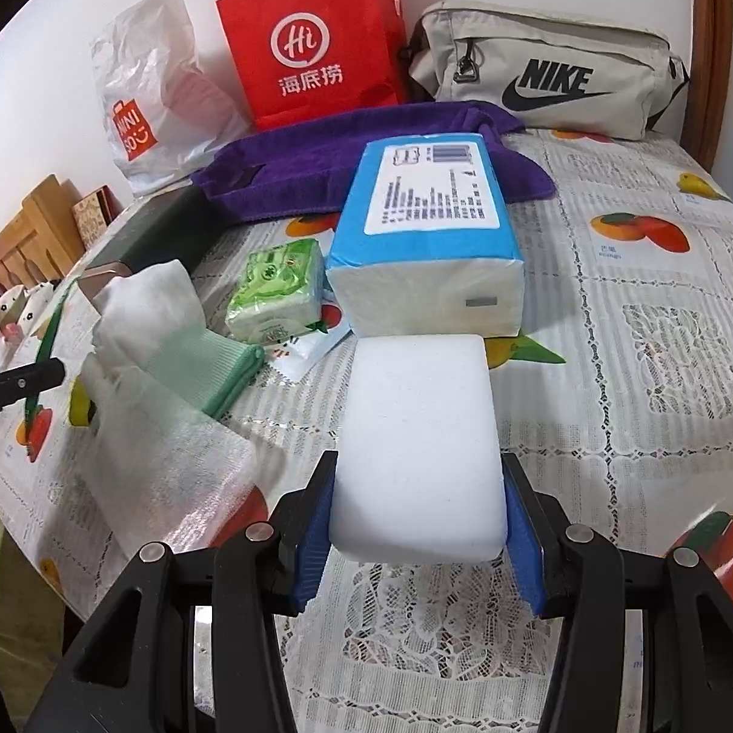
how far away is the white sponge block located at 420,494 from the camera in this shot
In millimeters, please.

101 mm

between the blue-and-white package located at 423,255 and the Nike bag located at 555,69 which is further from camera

The Nike bag

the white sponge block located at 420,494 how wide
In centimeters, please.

4.9 cm

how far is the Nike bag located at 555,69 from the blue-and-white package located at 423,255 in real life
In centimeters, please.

38.7 cm

